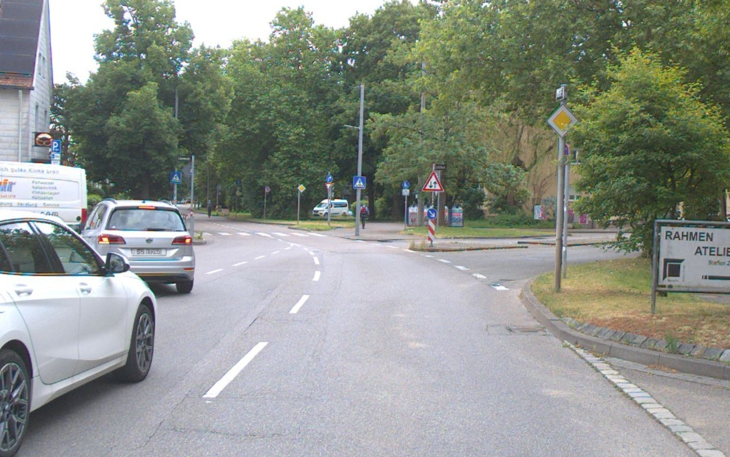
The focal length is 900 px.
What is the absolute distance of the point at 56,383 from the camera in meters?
6.27

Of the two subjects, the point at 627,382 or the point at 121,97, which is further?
the point at 121,97

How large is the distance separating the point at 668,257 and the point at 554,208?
212 ft

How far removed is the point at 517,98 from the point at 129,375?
20.3 m

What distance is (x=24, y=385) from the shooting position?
5.75 metres

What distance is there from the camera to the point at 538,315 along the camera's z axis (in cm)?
1319

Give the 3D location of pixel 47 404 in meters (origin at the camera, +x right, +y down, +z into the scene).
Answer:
(-2.07, 1.09, 6.12)

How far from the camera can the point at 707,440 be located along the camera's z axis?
5.93 meters

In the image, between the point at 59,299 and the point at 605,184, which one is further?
the point at 605,184

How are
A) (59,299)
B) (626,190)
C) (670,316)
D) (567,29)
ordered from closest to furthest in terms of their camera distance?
(59,299) < (670,316) < (626,190) < (567,29)

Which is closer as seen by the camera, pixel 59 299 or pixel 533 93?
pixel 59 299

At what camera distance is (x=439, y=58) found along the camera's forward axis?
2694 centimetres

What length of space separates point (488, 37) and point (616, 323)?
675 inches

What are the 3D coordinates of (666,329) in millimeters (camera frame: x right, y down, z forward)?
(3189, 1023, 9397)

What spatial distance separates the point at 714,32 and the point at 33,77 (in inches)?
1496

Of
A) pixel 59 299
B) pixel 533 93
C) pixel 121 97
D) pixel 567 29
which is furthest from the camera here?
pixel 121 97

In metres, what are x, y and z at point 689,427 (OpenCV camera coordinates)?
(2.30, 1.34, 6.30)

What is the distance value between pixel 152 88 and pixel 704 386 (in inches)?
1697

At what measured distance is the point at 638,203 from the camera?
14090mm

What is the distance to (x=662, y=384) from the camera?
7.88m

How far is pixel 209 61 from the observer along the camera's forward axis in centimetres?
5047

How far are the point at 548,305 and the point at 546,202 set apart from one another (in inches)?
2475

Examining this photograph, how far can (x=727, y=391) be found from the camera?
24.5 feet
